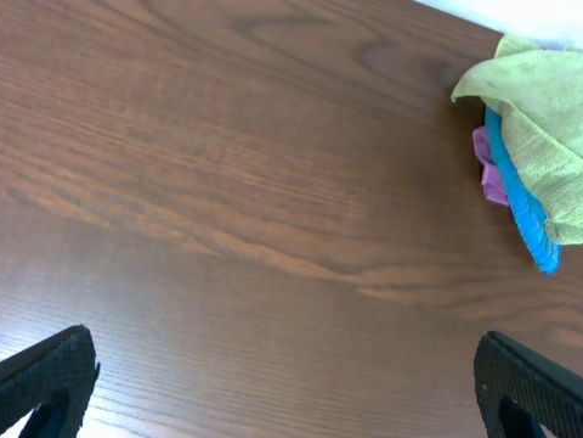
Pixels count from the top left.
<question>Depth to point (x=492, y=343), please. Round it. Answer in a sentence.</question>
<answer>It's roughly 9 cm from the lens.</answer>
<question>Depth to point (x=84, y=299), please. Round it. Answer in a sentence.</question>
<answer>It's roughly 36 cm from the lens.</answer>
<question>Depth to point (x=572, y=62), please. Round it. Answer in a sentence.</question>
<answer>It's roughly 43 cm from the lens.</answer>
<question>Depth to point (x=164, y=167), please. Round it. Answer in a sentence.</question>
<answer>It's roughly 39 cm from the lens.</answer>
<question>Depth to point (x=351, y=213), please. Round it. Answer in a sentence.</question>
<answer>It's roughly 42 cm from the lens.</answer>
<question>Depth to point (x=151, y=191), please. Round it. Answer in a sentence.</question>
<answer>It's roughly 38 cm from the lens.</answer>
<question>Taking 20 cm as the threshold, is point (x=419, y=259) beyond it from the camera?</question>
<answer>Yes.</answer>
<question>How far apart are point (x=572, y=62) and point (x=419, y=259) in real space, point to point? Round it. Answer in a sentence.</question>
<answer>They're about 27 cm apart.</answer>
